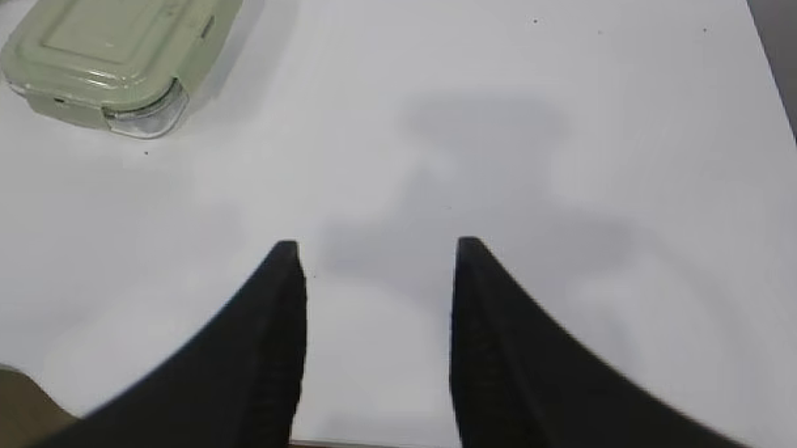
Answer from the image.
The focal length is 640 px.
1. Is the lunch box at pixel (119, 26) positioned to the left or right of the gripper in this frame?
left
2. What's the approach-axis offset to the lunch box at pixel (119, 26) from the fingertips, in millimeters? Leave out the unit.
269
